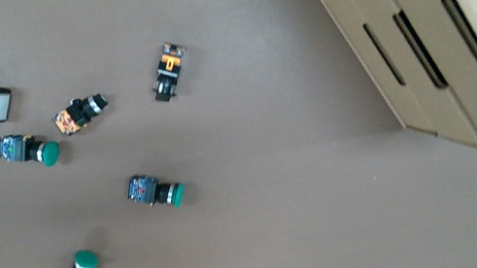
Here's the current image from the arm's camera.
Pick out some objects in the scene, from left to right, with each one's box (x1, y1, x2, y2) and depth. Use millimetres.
- small toy figure: [53, 94, 108, 136]; 532 mm
- small toy figure: [127, 176, 185, 208]; 553 mm
- small toy figure: [153, 43, 187, 101]; 498 mm

